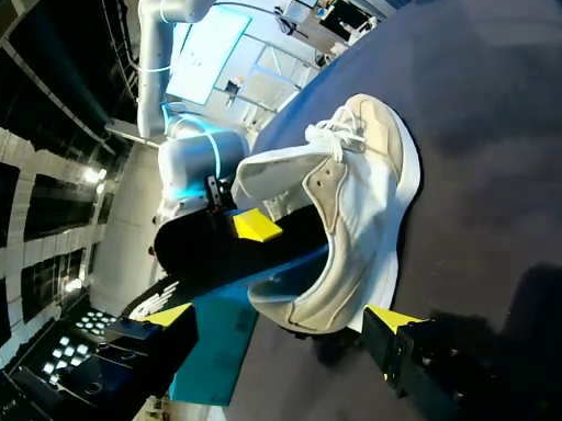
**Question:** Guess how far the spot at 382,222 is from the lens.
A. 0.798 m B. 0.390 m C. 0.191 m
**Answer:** C. 0.191 m

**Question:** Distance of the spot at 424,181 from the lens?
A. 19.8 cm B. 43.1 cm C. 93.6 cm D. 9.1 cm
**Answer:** A. 19.8 cm

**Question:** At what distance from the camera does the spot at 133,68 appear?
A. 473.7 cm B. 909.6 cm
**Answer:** A. 473.7 cm

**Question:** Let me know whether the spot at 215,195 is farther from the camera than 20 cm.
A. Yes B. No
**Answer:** A. Yes

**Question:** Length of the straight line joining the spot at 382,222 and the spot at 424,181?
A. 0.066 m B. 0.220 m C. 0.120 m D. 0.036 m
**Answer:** A. 0.066 m

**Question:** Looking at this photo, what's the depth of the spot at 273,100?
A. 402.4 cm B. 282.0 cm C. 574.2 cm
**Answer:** A. 402.4 cm

